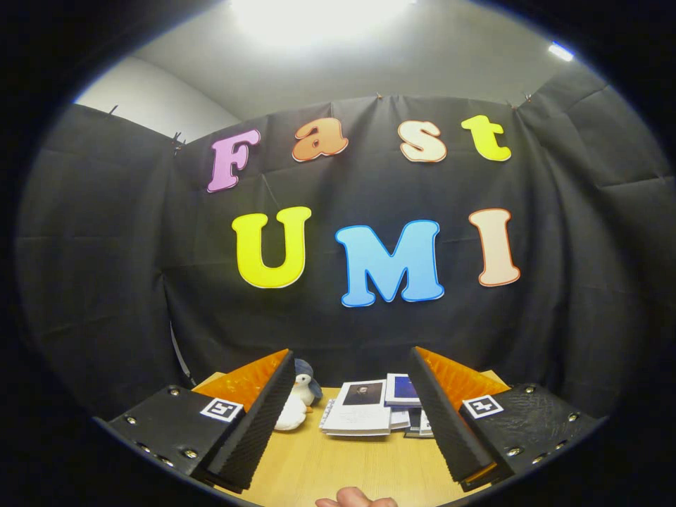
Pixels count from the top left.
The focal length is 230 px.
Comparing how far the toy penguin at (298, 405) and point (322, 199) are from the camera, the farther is point (322, 199).
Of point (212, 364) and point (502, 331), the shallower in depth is point (502, 331).
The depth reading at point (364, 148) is 82.7 centimeters.
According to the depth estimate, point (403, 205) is 77.1 centimeters from the camera.
